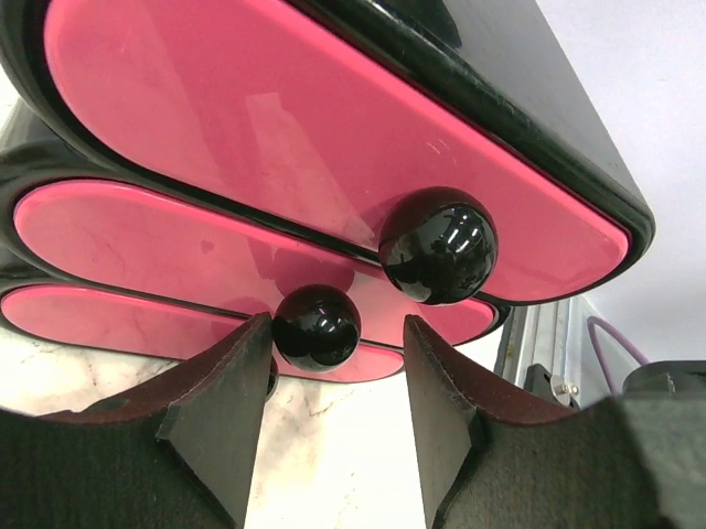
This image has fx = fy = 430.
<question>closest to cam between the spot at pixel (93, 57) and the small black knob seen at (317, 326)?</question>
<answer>The spot at pixel (93, 57)</answer>
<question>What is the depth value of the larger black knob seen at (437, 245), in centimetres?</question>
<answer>10.3 cm</answer>
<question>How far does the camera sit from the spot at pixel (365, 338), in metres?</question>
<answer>0.196 m</answer>
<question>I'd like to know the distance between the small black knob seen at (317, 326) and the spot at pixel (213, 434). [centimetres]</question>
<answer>5.6 cm</answer>
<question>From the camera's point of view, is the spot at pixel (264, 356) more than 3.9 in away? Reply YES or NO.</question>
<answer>YES</answer>
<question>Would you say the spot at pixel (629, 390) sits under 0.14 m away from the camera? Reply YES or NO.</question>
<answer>NO</answer>
